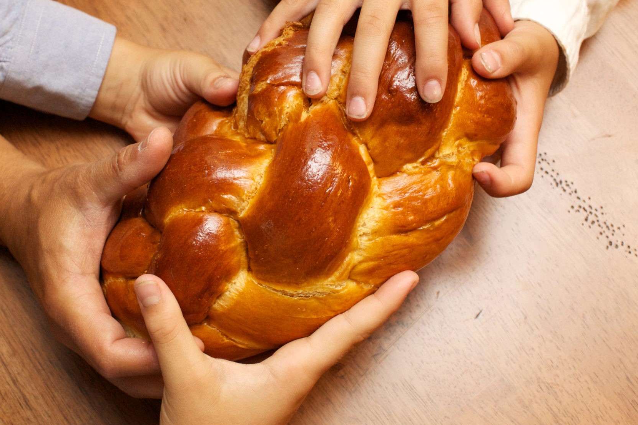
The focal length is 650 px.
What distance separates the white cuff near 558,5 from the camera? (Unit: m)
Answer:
0.405 meters
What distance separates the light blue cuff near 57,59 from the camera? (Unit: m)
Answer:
0.438 meters
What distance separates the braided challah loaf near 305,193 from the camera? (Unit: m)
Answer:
0.305 meters
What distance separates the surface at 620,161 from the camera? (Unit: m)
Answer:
0.446 meters
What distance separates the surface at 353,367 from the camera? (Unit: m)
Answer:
0.422 meters
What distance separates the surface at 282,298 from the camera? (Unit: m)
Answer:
0.325 meters
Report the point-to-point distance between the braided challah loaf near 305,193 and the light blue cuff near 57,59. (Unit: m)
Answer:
0.224 meters
